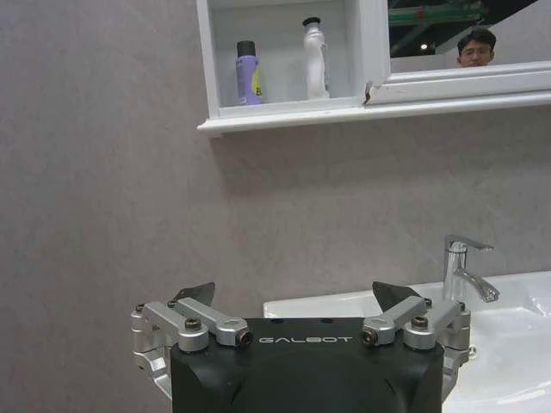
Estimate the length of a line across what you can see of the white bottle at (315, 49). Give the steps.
True size: about 14.2 cm
Endpoints: (313, 17), (319, 98)
Size in pixels = sqrt((319 - 313)^2 + (98 - 17)^2) = 81 px
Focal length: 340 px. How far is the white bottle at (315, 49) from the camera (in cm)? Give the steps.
Distance = focal length * true size / size in pixels = 340 * 14.2 / 81 = 59.6 cm
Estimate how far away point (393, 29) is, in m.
0.592
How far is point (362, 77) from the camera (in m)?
0.589
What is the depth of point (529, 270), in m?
0.760
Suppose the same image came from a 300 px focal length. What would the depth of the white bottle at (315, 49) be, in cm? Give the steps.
Distance = focal length * true size / size in pixels = 300 * 14.2 / 81 = 52.6 cm
